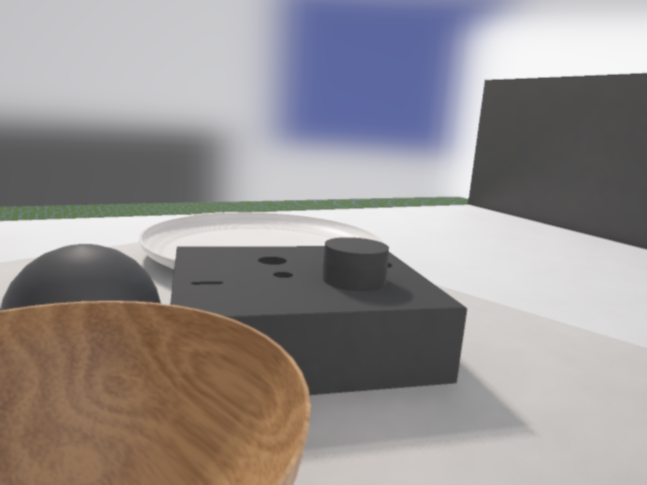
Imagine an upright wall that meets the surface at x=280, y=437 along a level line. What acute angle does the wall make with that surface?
26°

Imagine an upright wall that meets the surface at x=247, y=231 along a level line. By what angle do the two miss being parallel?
88°

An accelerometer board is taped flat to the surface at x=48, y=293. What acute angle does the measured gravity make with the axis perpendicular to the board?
50°

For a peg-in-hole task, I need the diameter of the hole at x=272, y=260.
1.8 cm

